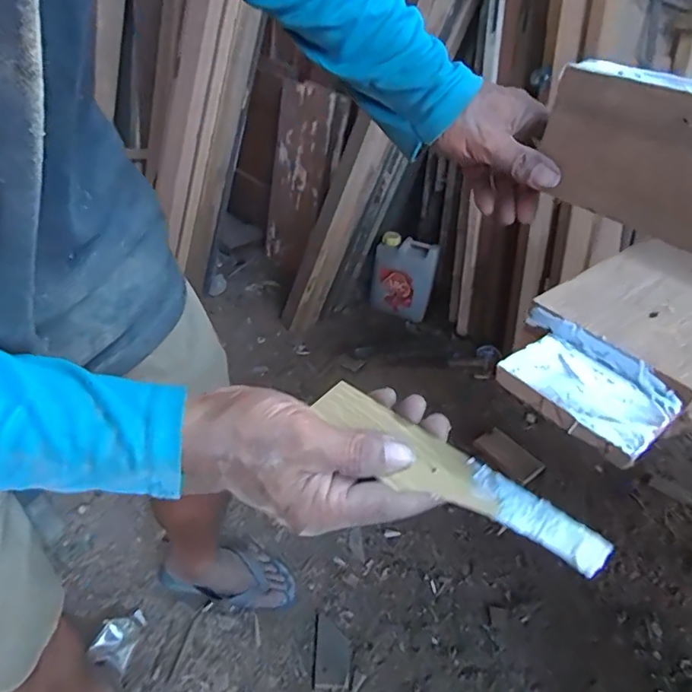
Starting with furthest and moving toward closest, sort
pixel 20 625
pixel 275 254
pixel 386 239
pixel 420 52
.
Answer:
pixel 275 254, pixel 386 239, pixel 20 625, pixel 420 52

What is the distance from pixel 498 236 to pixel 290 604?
1.193 metres

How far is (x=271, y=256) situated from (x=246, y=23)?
804mm

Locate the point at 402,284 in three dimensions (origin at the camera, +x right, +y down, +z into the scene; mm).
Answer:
(191, -209, 1776)

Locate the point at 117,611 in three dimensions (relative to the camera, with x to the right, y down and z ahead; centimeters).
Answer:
(-42.6, 49.5, 98.2)

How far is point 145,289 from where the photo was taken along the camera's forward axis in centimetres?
49.5

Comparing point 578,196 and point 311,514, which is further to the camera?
point 578,196

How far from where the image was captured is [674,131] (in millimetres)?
348

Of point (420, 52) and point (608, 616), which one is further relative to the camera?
point (608, 616)

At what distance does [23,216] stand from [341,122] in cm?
160.1

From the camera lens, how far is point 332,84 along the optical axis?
168.3 cm

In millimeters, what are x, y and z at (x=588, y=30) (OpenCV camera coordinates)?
(570, -739, 1235)

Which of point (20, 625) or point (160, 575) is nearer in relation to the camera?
point (20, 625)

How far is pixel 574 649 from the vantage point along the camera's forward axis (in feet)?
3.280

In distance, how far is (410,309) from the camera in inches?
70.23

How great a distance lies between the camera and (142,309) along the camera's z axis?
1.615ft

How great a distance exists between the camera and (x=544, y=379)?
0.893 feet

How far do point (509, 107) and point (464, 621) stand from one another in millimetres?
958

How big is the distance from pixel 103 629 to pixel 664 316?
3.326 feet

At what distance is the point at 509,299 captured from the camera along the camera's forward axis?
5.385 ft

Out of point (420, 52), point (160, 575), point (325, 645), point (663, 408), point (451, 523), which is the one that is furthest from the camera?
point (451, 523)

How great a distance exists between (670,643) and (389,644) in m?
0.546

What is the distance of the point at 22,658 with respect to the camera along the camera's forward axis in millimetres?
486
